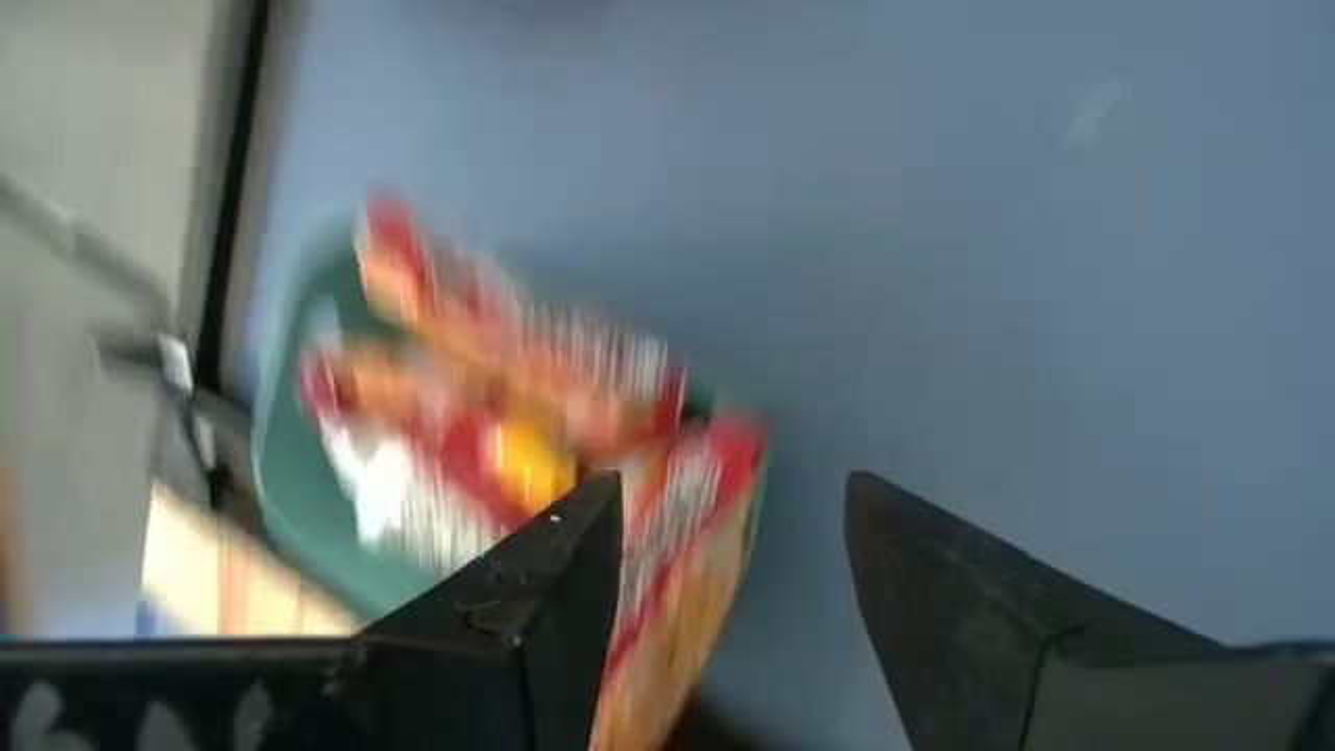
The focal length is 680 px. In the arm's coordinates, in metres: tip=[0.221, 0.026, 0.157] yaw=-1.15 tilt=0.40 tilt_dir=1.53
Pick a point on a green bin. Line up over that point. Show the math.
Green bin: at (316, 524)
Going straight down, the gripper lands at: (854, 360)
Error right in the image ≈ -0.210 m
Error up in the image ≈ -0.070 m
Image right, in the arm's axes = (cos(yaw), sin(yaw)) = (cos(-1.15), sin(-1.15)) = (0.408, -0.913)
Image up, in the arm's axes = (-sin(yaw), cos(yaw)) = (0.913, 0.408)
Move = error right · image right + error up · image up = -0.210 · (0.408, -0.913) + (-0.070) · (0.913, 0.408) = (-0.150, 0.163) m
New position = tip + move = (0.221, 0.026) + (-0.150, 0.163) = (0.071, 0.189) m
Distance to move = √((-0.150)² + 0.163²) = 0.222 m
Lined up before the move (within 0.02 m)? 0.222 ≥ 0.02, so no
